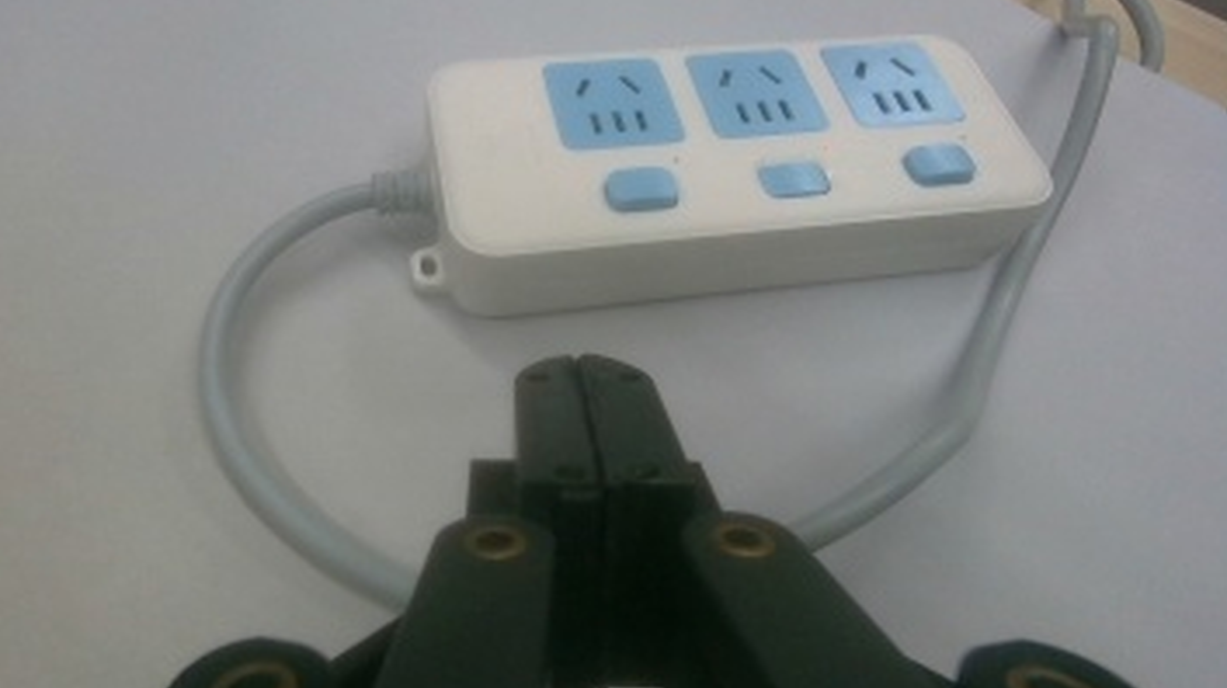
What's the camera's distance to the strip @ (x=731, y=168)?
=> ~199 mm.
